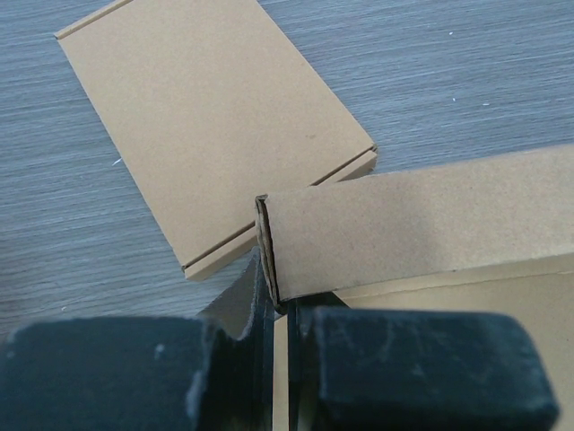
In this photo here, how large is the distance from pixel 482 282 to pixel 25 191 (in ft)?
1.01

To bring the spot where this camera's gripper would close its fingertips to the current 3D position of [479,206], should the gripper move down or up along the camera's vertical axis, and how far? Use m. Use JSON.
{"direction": "up", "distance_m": 0.021}

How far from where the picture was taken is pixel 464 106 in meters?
0.24

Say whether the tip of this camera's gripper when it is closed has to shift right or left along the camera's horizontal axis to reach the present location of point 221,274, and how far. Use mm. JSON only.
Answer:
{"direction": "left", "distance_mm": 38}

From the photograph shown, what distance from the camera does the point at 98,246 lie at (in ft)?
0.76

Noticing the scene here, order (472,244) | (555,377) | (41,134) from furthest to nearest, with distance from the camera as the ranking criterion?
(41,134) → (555,377) → (472,244)

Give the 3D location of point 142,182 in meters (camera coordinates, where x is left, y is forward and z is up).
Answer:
(0.086, 0.208, 0.021)

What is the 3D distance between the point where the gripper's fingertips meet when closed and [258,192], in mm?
63

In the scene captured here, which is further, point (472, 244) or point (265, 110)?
point (265, 110)

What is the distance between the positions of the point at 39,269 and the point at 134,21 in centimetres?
18.0

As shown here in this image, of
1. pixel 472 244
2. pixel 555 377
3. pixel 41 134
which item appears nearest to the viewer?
pixel 472 244

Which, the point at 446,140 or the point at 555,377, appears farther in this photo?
the point at 446,140

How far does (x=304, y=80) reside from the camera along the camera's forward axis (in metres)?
0.22

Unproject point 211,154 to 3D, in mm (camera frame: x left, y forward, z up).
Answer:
(46, 210, 37)

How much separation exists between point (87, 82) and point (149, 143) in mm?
68

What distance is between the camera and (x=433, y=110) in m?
0.24

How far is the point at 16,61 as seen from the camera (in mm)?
280

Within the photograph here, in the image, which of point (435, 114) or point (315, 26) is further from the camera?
point (315, 26)

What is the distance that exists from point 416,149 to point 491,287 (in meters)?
0.10

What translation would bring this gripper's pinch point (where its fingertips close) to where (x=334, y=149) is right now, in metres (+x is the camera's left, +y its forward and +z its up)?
(-0.031, 0.057, 0.058)

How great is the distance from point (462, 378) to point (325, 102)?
203 mm

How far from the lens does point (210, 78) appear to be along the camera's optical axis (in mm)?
226

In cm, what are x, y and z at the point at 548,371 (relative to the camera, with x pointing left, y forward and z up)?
(-14.4, 19.2, -8.5)

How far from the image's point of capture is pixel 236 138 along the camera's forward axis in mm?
212

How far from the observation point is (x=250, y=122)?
0.704 feet

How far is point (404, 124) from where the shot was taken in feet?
0.80

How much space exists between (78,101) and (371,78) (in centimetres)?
22.1
